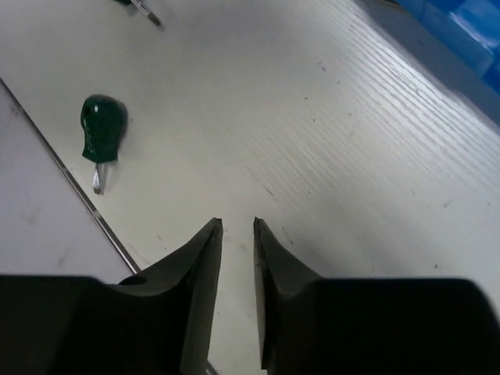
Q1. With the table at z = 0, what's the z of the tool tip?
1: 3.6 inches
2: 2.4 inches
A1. 1: 3.6 inches

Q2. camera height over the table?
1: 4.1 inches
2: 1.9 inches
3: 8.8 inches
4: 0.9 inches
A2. 3: 8.8 inches

